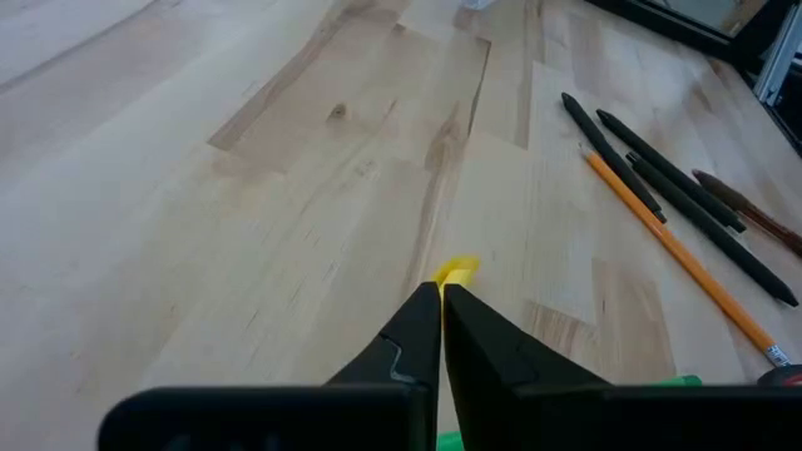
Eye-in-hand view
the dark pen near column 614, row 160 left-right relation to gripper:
right
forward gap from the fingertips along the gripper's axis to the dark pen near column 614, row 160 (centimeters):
20
